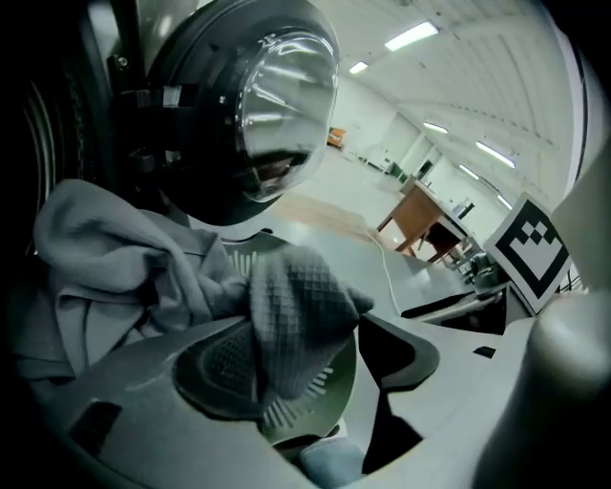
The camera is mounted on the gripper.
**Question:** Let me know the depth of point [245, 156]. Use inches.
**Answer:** 6.2 in

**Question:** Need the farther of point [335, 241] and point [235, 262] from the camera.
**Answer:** Point [335, 241]

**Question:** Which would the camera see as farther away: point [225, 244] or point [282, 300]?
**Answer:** Point [225, 244]

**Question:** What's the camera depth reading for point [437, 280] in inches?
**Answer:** 41.0 in

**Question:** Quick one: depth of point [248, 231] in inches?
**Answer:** 24.1 in

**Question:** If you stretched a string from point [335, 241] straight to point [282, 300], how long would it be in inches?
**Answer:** 28.6 in

